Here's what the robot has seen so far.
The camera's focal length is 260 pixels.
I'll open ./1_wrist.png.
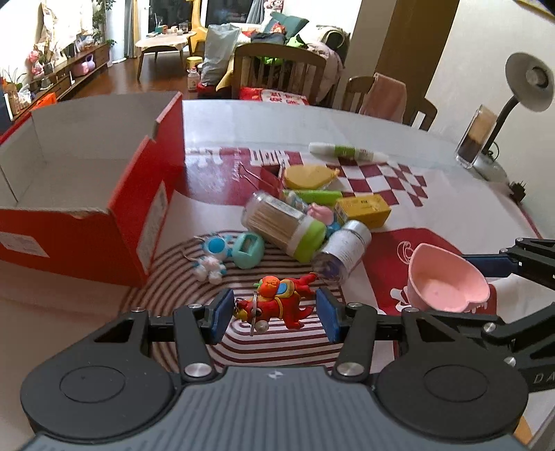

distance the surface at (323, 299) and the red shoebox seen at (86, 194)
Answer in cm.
32.2 centimetres.
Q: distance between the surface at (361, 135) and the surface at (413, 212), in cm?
22.8 centimetres.
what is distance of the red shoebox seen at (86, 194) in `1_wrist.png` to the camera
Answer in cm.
27.6 centimetres.
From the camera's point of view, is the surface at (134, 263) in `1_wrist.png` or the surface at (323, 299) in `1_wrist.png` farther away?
The surface at (134, 263) in `1_wrist.png`.
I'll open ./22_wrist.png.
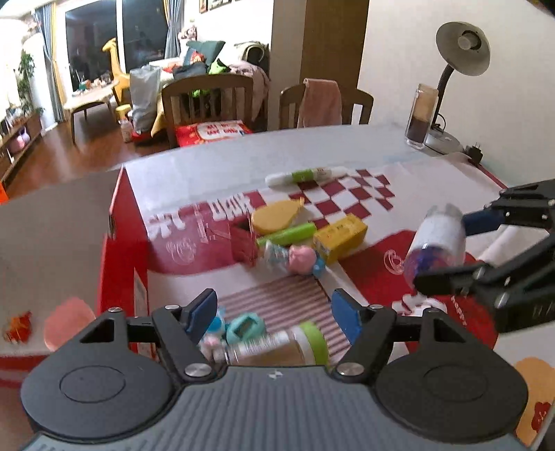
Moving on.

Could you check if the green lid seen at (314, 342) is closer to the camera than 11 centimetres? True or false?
False.
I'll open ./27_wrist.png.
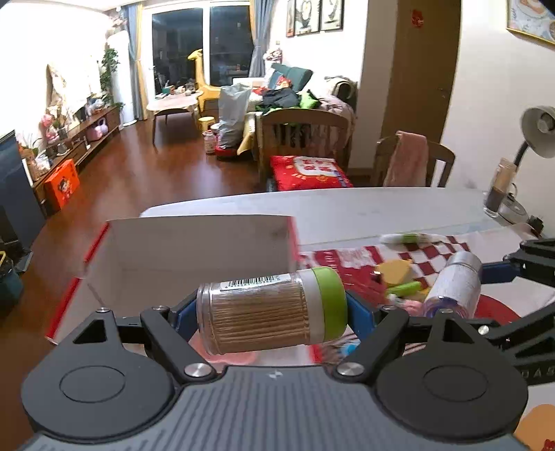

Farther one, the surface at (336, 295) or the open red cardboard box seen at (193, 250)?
The open red cardboard box seen at (193, 250).
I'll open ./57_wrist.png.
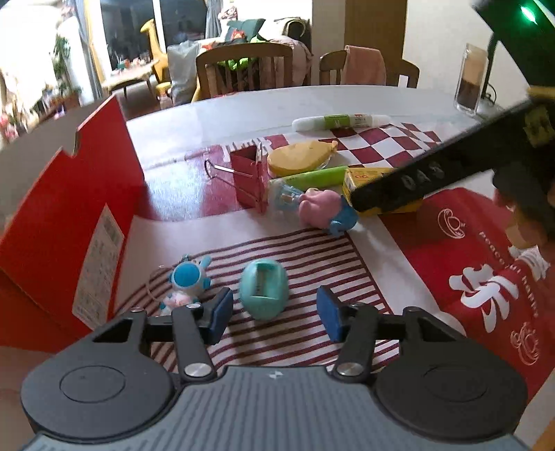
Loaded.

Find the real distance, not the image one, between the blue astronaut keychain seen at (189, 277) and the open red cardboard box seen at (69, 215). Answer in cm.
8.9 centimetres.
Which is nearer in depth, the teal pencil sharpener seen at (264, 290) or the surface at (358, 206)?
The teal pencil sharpener seen at (264, 290).
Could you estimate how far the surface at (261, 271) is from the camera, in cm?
15.6 centimetres.
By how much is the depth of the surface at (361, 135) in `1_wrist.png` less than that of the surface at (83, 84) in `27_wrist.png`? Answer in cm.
181.8 centimetres.
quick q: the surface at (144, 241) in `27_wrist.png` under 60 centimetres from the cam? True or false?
True.
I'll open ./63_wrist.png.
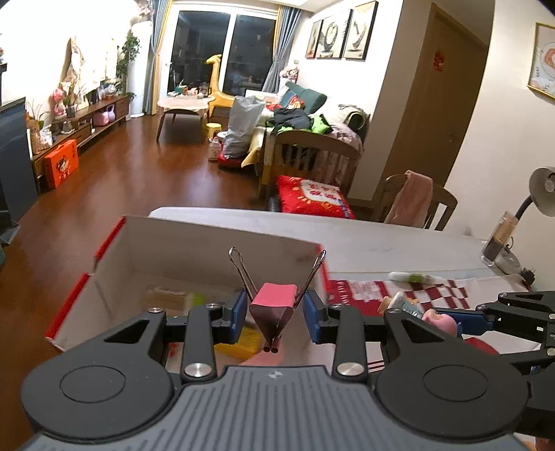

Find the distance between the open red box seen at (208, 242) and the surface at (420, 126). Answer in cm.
237.1 centimetres.
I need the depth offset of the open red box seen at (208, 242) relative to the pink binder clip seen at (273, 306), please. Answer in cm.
21.6 centimetres.
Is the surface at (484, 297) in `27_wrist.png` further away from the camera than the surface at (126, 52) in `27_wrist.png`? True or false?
False.
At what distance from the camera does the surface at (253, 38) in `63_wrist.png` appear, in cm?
359.0 centimetres.
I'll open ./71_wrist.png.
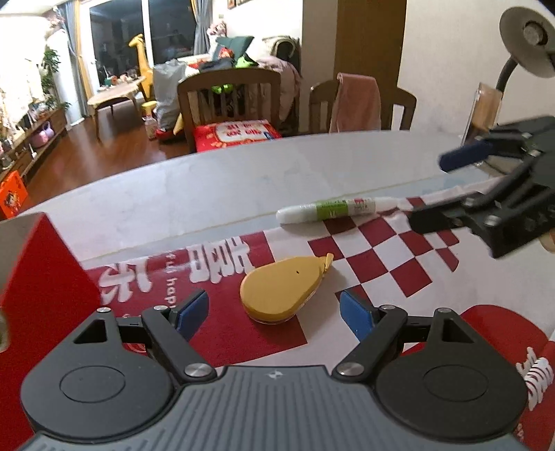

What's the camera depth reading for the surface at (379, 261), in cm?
23.7 centimetres.
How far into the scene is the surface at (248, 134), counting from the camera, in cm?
89.0 centimetres.
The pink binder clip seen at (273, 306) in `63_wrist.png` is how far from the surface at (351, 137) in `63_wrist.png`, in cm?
193.9 centimetres.
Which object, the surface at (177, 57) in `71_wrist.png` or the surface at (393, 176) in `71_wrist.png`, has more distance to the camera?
The surface at (177, 57) in `71_wrist.png`.
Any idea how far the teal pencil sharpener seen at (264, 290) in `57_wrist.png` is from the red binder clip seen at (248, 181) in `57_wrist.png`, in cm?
9.6 centimetres.
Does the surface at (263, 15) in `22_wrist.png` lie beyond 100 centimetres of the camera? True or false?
True.
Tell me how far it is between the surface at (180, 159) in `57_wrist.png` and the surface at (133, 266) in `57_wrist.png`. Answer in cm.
15.5 centimetres.
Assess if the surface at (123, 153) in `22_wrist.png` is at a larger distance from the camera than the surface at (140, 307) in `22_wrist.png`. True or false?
True.
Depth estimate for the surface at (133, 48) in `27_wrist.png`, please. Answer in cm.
302.3 centimetres.
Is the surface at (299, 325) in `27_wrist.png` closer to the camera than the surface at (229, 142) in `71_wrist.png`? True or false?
True.
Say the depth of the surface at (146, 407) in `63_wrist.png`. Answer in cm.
4.2 centimetres.
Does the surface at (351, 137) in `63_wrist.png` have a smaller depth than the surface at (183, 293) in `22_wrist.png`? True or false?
False.
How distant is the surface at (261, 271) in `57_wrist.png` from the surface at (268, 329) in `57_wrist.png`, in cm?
3.6 centimetres.
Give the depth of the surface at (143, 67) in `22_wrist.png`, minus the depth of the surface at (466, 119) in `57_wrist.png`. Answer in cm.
139.9 centimetres.
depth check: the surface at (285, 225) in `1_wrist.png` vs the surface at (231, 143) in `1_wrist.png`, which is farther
The surface at (231, 143) in `1_wrist.png`.
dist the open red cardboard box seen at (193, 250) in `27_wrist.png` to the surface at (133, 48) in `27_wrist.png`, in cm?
463.4 centimetres.
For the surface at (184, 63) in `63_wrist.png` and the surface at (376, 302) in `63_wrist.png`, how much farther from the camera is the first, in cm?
325.4 centimetres.
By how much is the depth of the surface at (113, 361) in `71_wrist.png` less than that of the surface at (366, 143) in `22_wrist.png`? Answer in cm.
52.0 centimetres.
